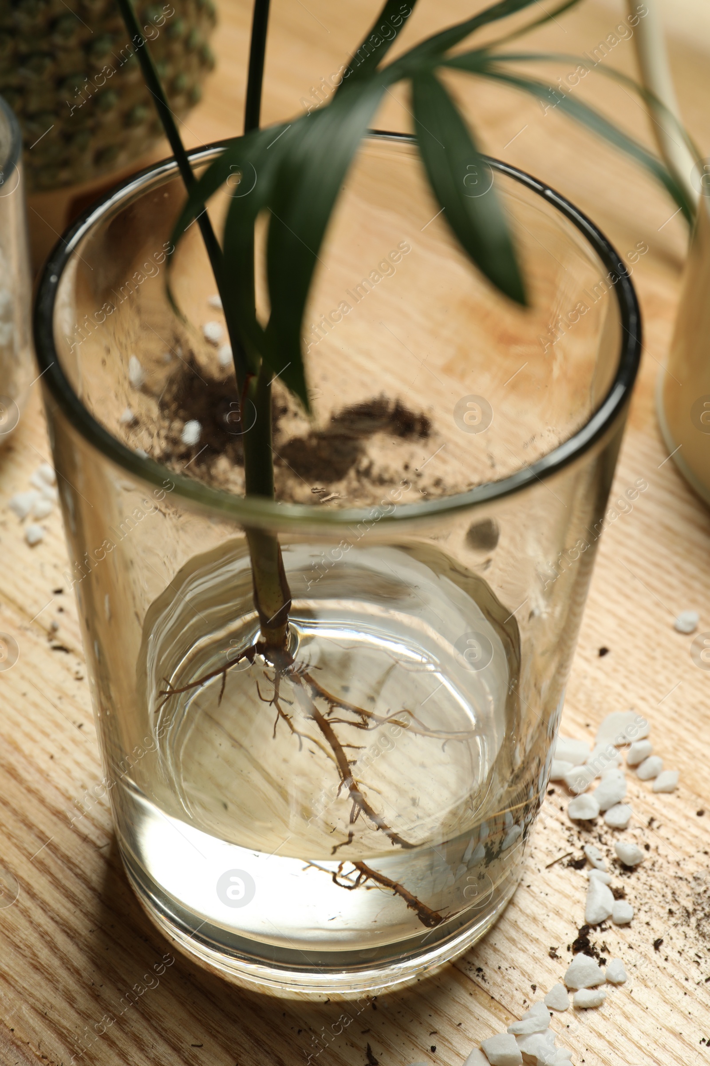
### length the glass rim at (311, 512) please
77 millimetres

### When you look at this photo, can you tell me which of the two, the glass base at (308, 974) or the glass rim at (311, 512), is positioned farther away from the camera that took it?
the glass base

